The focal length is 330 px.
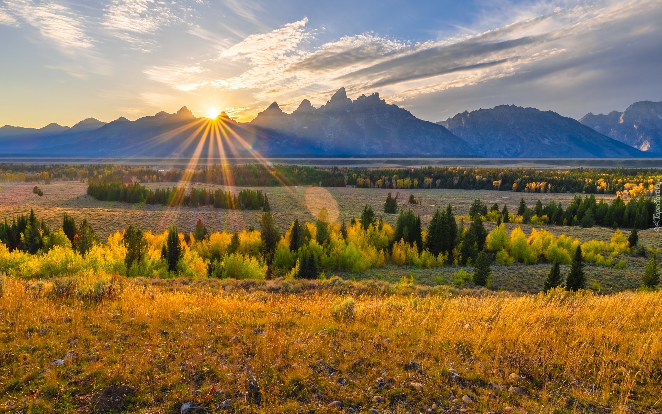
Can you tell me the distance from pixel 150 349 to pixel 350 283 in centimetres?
1661

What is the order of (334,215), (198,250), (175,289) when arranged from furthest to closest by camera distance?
(334,215) → (198,250) → (175,289)

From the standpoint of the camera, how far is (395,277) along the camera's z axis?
32.4 metres

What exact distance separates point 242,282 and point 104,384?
15.0 m

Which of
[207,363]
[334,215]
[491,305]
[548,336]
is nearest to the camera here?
[207,363]

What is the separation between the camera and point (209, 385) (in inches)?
252

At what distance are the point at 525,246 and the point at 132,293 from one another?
4207 centimetres

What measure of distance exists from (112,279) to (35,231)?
2666cm

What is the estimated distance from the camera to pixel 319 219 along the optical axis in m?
51.8

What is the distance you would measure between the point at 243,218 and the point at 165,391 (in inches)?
2315

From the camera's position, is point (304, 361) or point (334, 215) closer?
point (304, 361)

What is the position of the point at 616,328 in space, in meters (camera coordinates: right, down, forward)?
(8.23, 3.51, 9.41)

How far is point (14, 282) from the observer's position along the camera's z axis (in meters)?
14.1

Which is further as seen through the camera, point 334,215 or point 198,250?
point 334,215

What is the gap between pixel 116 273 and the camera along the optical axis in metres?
20.8

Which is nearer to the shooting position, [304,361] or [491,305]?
[304,361]

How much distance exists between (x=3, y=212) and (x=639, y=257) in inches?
3745

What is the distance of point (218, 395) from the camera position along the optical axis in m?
6.09

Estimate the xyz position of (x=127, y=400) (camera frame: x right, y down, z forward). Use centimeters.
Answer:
(-369, 350, 592)

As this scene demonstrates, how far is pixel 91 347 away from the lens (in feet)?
24.8

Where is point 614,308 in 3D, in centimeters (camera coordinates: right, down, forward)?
(1019, 366, 1172)

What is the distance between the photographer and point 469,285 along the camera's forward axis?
1166 inches

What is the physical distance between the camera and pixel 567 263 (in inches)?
1521
